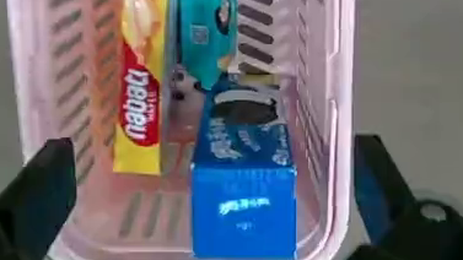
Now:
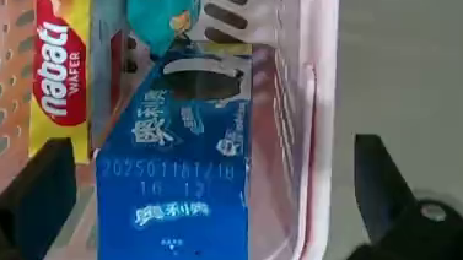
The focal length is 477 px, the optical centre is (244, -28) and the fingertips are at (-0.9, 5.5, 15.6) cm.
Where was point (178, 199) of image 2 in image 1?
[249, 196]
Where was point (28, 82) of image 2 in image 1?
[105, 112]
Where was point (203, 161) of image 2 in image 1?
[264, 169]
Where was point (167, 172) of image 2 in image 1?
[241, 177]
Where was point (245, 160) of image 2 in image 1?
[293, 167]
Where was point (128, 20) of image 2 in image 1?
[182, 61]
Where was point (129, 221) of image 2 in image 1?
[215, 212]
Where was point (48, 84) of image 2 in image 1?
[131, 115]
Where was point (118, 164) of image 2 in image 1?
[207, 173]
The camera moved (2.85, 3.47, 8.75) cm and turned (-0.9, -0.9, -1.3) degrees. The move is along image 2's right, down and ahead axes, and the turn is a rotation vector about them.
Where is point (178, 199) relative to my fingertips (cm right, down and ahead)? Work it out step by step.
In image 1: (249, 196)
Lens distortion: small
With the camera's turn undone = (249, 196) rotated by (0.9, 0.9, 1.3) degrees = (251, 187)
Disparity in x = 251 - 178 = 73 px
Pixels from centre = 251 - 244 = 7 px
Depth = (focal length * move right - pixels from centre * move ahead) / disparity = (477 * 2.85 - 7 * 8.75) / 73 = (1359.45 - 61.25) / 73 = 1298.2 / 73 = 17.8 cm
Right of the camera = (x - centre x) * depth / focal length = (178 - 244) * 17.8 / 477 = -2.5 cm
Down from the camera = (y - centre y) * depth / focal length = (199 - (-28)) * 17.8 / 477 = 8.5 cm
Offset = (right, down, depth) - fingertips = (-2.5, 8.5, 17.8) - (-0.9, 5.5, 15.6) = (-1.6, 3.0, 2.2) cm
Would the fingertips close on that exact spot? no
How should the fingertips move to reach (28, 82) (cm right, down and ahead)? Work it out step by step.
In image 1: (105, 112)
Lens distortion: small
With the camera's turn undone = (105, 112) rotated by (0.9, 0.9, 1.3) degrees = (111, 100)
Disparity in x = 111 - 28 = 83 px
Pixels from centre = 111 - 244 = -133 px
Depth = (focal length * move right - pixels from centre * move ahead) / disparity = (477 * 2.85 - (-133) * 8.75) / 83 = (1359.45 - (-1163.75)) / 83 = 2523.2 / 83 = 30.4 cm
Right of the camera: about -13.9 cm
Down from the camera: about 7.1 cm
Offset = (right, down, depth) - fingertips = (-13.9, 7.1, 30.4) - (-0.9, 5.5, 15.6) = (-13.0, 1.6, 14.8) cm
Would the fingertips close on that exact spot? no
